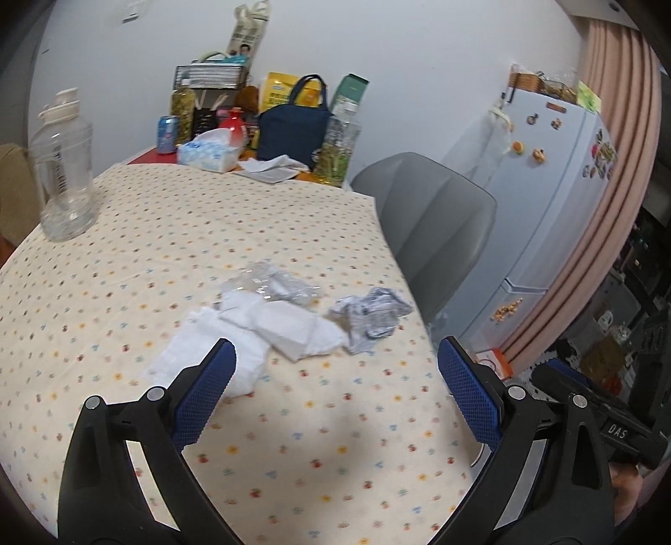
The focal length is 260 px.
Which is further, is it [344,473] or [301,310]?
[301,310]

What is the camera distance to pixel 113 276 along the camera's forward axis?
8.92 inches

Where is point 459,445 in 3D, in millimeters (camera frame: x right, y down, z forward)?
(126, 181, 195)

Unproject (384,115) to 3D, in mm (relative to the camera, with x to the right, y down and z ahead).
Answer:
(207, -646, 939)

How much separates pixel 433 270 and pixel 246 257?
0.508 metres

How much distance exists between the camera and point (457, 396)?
86 millimetres

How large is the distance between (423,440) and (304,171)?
69.3 cm

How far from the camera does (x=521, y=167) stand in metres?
0.845

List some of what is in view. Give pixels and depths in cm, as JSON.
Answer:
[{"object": "desk", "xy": [125, 251], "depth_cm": 26.3}]

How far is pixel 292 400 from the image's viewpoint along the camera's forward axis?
7.92 inches

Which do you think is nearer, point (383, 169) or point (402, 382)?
point (402, 382)

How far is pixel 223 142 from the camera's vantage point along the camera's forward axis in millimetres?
523

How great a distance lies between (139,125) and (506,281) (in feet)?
5.646

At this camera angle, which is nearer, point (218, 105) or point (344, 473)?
point (344, 473)

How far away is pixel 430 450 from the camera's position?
0.612 ft

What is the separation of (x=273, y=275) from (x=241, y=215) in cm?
21.0

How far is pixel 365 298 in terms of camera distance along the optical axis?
0.267m

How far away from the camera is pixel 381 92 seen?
0.872 m
